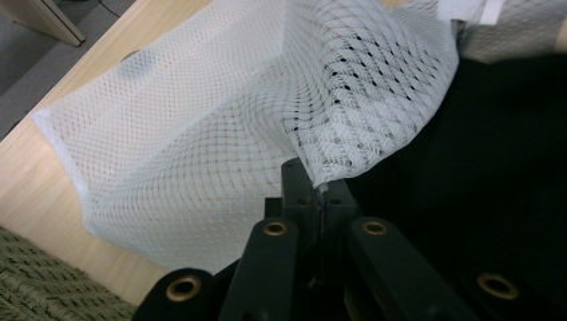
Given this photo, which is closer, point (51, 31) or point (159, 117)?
point (159, 117)

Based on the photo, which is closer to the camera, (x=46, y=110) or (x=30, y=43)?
(x=46, y=110)

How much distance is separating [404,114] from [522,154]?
17.8cm

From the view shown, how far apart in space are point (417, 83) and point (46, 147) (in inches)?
14.82

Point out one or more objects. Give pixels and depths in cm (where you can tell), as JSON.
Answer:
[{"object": "black garment", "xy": [508, 166], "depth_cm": 21.5}, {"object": "mesh bag", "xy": [202, 149]}]

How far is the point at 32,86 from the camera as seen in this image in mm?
1573

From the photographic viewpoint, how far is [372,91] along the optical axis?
103 mm

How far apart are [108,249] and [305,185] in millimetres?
252

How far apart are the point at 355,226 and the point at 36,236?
0.33m

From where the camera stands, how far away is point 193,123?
0.30 meters

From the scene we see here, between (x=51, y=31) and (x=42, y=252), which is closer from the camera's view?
(x=42, y=252)

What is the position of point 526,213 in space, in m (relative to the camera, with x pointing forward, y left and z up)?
(0.198, -0.167, -0.036)

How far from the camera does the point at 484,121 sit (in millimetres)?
235

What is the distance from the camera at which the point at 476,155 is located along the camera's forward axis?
8.77 inches

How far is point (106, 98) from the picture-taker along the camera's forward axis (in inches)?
13.14

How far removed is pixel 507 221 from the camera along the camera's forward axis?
0.20 metres

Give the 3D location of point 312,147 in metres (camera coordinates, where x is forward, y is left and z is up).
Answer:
(0.094, -0.009, 0.004)

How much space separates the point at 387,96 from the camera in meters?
0.10
